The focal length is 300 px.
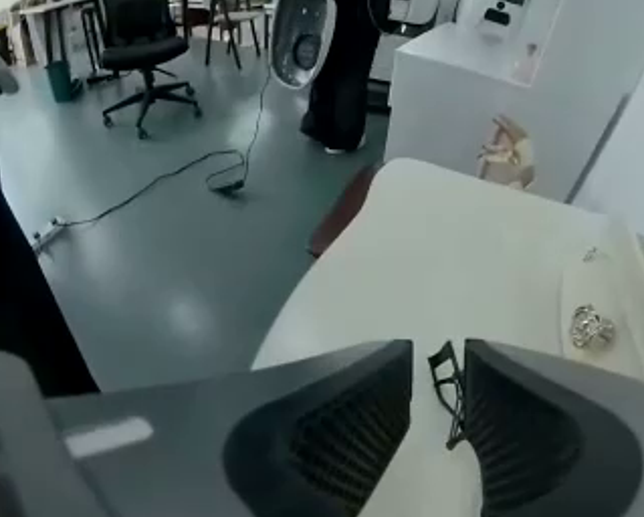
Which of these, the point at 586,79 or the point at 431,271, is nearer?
the point at 431,271

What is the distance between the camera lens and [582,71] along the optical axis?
43.1cm

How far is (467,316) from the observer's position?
18.8 centimetres

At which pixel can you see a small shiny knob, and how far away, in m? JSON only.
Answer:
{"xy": [592, 328], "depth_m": 0.123}

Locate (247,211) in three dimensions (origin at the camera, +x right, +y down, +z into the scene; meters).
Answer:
(-0.317, -0.192, 1.345)

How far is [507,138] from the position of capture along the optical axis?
0.572 meters

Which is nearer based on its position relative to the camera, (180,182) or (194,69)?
(180,182)

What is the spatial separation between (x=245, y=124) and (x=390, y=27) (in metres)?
1.055

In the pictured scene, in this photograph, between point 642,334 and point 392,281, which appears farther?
point 392,281

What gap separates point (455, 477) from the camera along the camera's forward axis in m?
0.130

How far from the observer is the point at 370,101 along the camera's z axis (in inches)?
73.09

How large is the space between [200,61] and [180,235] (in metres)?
2.108

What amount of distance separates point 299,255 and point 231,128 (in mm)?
1036

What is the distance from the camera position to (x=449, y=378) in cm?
16.0

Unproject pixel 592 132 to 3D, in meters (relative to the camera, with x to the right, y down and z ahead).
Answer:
(0.651, -0.302, 0.508)

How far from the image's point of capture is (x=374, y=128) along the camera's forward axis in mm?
1792

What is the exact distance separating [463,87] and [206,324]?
1036 mm

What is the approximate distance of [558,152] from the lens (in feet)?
1.947
